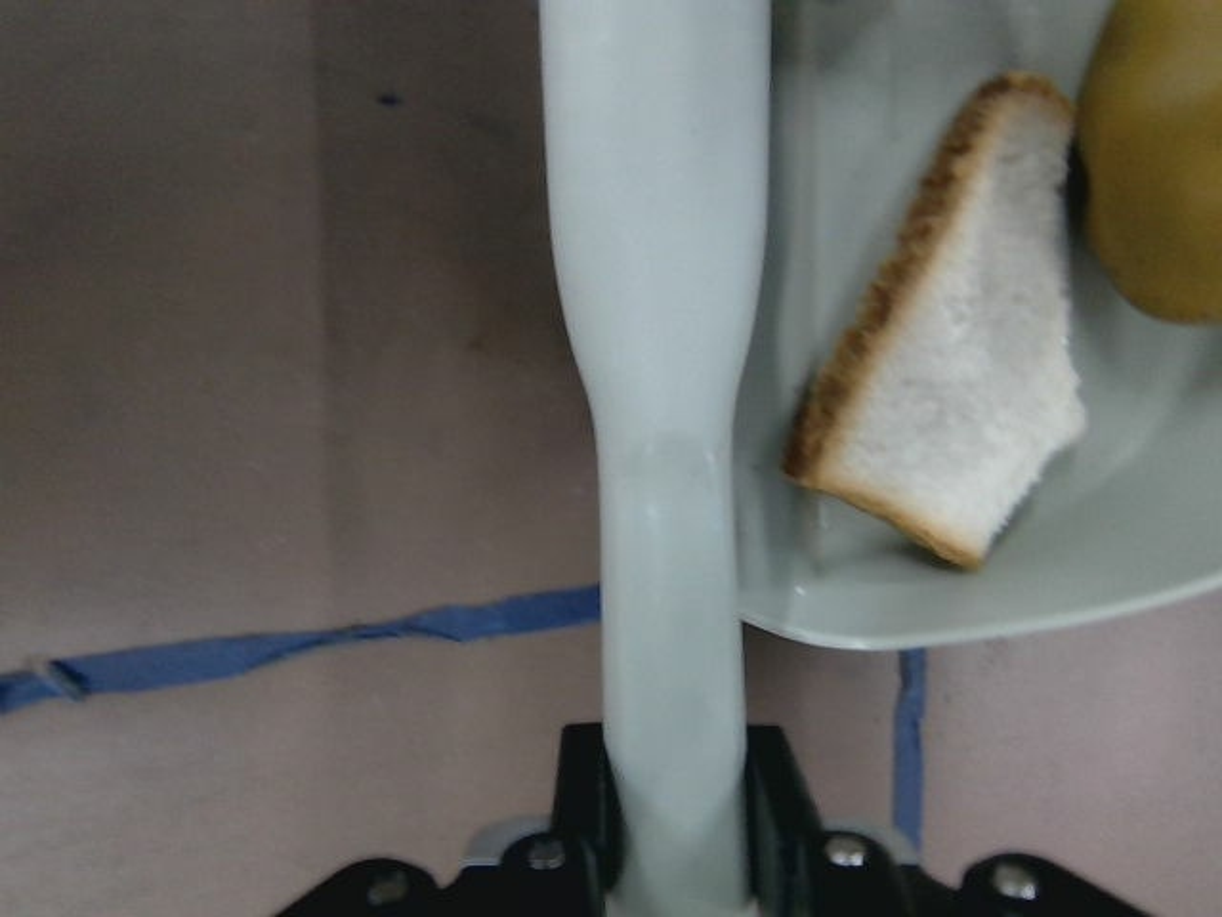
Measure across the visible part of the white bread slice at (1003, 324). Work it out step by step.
True size ≈ 5.3 cm
Edges: (886, 262), (1070, 360)
Size in pixels = √((1070 - 886)² + (360 - 262)²) = 208 px
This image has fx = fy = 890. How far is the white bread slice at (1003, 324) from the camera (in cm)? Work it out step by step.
Depth = focal length × true size / size in pixels = 890 × 5.3 / 208 = 22.7 cm
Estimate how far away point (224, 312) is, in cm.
18.7
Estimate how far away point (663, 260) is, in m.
0.150
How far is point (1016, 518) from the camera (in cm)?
24.3
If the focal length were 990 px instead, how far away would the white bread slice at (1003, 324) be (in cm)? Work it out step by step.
Depth = focal length × true size / size in pixels = 990 × 5.3 / 208 = 25.2 cm
